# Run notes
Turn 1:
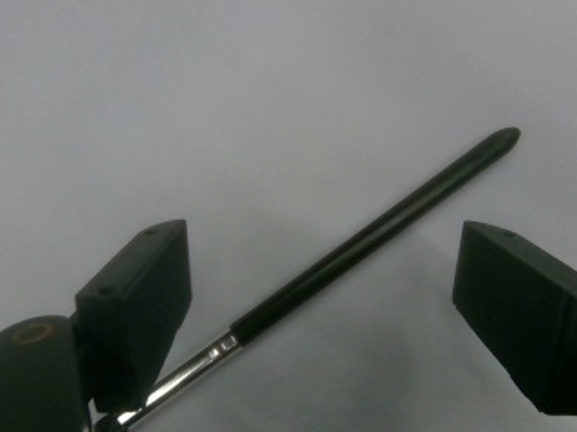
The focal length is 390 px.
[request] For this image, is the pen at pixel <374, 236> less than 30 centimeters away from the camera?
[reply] Yes.
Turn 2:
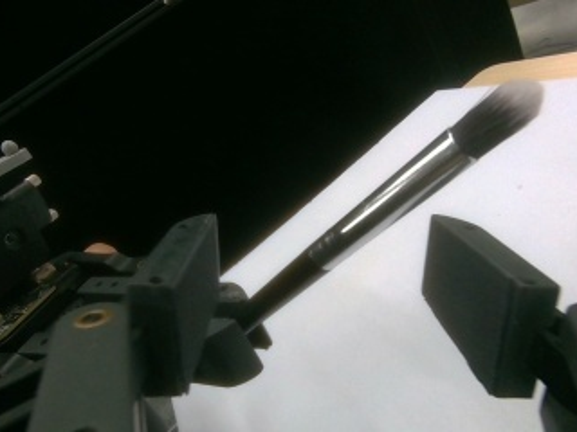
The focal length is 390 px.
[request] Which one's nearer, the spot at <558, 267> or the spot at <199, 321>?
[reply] The spot at <199, 321>.
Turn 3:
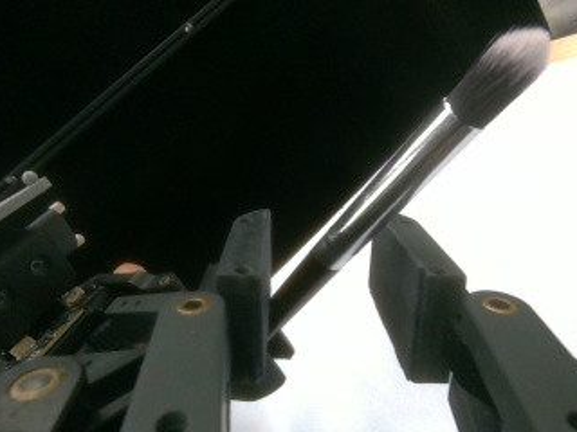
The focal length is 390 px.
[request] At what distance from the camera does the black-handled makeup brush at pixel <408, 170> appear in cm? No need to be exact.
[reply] About 7 centimeters.
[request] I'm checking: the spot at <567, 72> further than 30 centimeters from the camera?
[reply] Yes.
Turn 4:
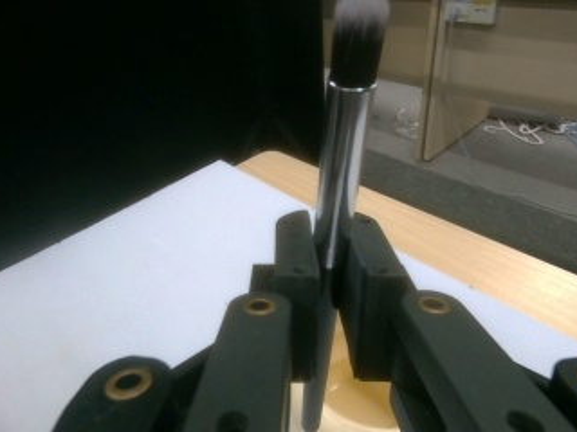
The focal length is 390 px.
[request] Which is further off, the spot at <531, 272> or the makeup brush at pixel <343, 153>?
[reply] The spot at <531, 272>.
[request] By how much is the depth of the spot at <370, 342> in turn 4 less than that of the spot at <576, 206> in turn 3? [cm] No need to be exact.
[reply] 18 centimeters.
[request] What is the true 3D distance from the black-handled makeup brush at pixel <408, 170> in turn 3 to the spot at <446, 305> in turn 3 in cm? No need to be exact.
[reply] About 3 centimeters.
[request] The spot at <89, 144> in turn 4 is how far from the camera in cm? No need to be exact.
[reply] About 99 centimeters.
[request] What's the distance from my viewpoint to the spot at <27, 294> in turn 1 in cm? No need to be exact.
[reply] About 12 centimeters.
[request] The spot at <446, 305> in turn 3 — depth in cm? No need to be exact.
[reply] About 8 centimeters.
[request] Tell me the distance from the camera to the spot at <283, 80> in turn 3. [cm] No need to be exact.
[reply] About 103 centimeters.
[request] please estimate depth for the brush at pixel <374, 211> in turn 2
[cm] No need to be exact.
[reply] About 8 centimeters.
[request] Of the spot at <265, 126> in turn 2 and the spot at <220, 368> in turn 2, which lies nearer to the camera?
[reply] The spot at <220, 368> in turn 2.
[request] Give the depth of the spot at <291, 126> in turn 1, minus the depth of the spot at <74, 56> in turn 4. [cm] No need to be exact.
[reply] -78 centimeters.
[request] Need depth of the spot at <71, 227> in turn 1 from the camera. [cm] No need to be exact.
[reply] About 12 centimeters.
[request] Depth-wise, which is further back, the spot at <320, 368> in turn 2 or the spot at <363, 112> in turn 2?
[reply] The spot at <363, 112> in turn 2.
